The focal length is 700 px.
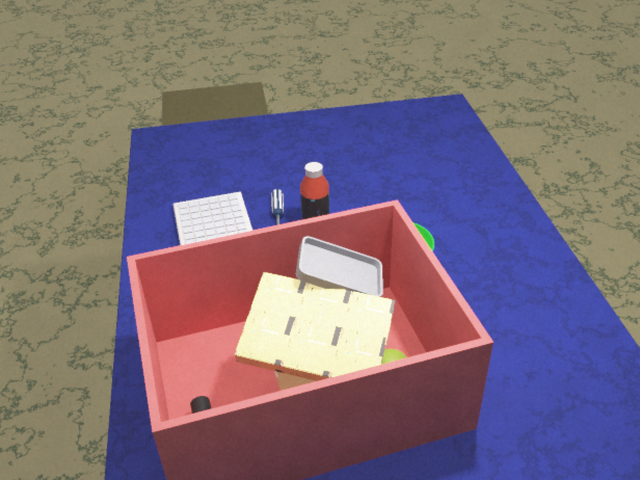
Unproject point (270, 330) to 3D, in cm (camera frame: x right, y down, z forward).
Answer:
(-6.3, 11.7, 90.0)

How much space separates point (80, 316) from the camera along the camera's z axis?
2440mm

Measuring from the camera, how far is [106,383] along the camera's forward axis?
220.6 centimetres

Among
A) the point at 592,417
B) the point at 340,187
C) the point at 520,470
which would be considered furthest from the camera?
the point at 340,187

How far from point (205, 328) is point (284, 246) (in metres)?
0.185

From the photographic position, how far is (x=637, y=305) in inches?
94.83

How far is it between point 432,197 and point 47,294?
5.635 feet

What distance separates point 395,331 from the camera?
1.067m

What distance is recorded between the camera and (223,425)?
769mm

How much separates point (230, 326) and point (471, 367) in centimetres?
40.3

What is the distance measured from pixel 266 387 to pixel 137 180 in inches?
23.85

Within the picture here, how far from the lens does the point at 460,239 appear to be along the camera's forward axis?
4.062 feet

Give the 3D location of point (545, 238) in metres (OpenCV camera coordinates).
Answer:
(0.399, -0.003, 1.234)

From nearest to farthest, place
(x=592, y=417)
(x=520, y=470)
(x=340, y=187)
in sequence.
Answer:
1. (x=520, y=470)
2. (x=592, y=417)
3. (x=340, y=187)

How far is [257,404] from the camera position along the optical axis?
764 millimetres

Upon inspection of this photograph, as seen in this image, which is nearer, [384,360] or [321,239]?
[384,360]

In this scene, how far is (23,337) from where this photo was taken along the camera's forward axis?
7.777 feet

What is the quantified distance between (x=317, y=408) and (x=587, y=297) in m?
0.544

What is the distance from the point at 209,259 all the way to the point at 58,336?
158.4 centimetres

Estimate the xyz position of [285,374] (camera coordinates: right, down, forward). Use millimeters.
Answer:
(-46, 179, 929)

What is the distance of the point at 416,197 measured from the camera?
1.338 meters

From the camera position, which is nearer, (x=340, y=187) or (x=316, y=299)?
(x=316, y=299)
